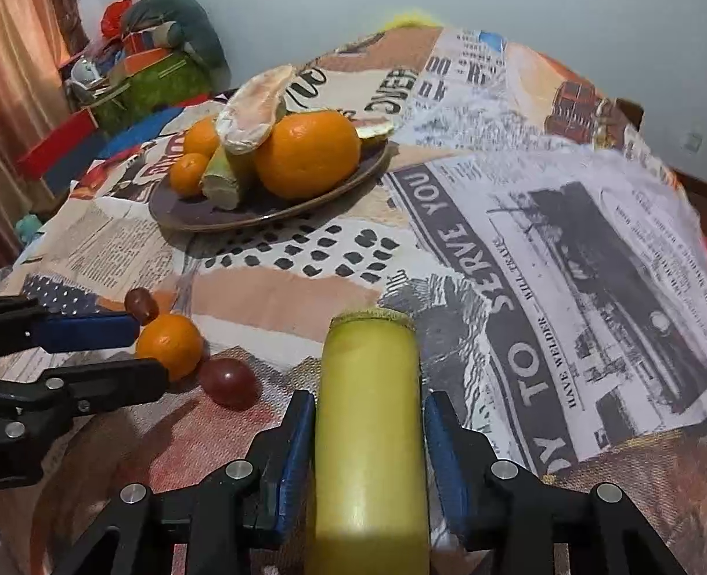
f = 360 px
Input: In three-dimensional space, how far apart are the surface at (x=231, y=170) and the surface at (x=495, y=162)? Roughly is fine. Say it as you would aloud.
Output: Seven inches
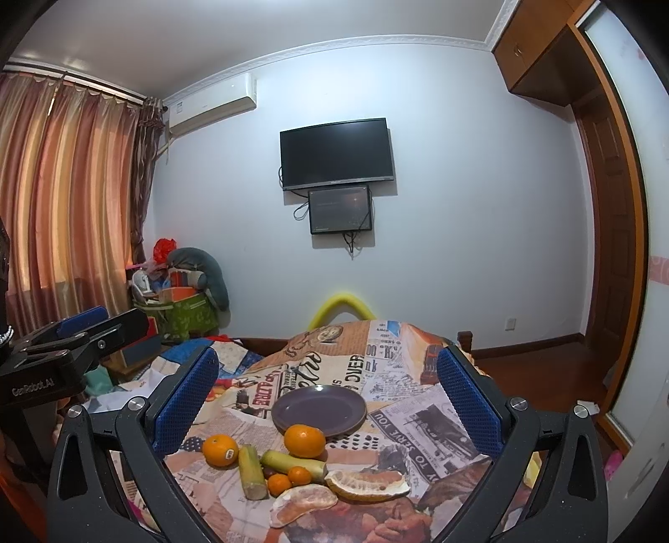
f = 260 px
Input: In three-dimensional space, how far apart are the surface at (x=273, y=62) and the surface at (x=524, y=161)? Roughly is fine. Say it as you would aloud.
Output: Eighty-two inches
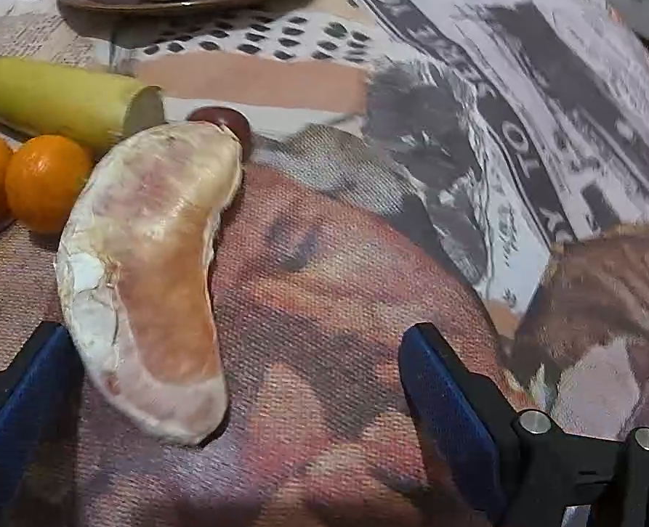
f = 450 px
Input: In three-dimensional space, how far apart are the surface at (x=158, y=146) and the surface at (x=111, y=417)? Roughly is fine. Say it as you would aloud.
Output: Three inches
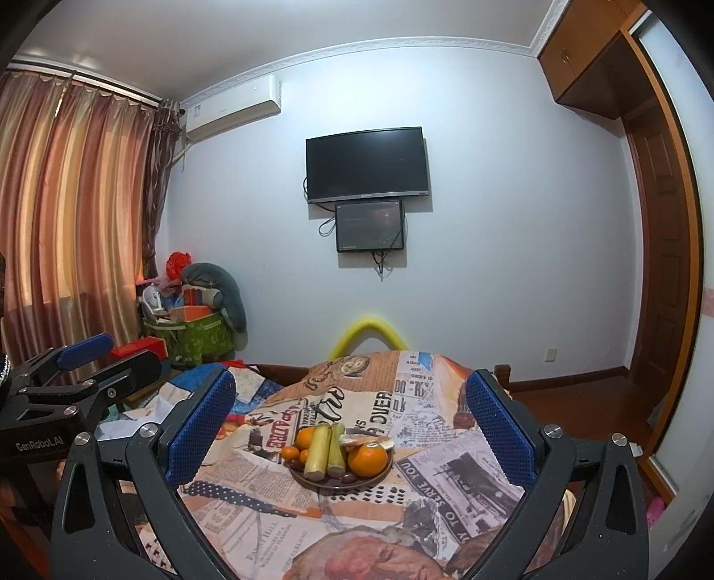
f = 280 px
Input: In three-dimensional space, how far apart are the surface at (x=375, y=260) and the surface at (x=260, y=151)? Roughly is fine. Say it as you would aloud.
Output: Forty-four inches
